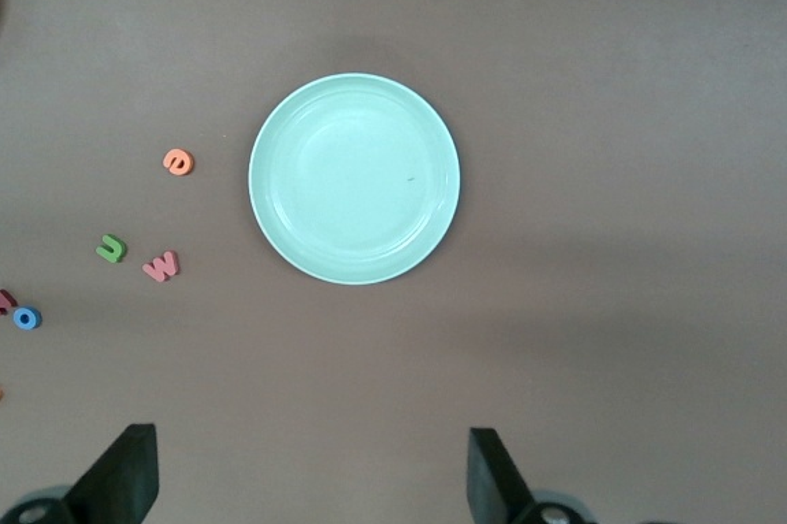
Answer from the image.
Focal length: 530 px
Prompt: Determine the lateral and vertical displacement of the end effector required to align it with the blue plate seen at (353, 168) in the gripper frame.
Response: right by 1.6cm / up by 9.4cm

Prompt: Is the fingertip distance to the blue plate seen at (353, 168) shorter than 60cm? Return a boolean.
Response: true

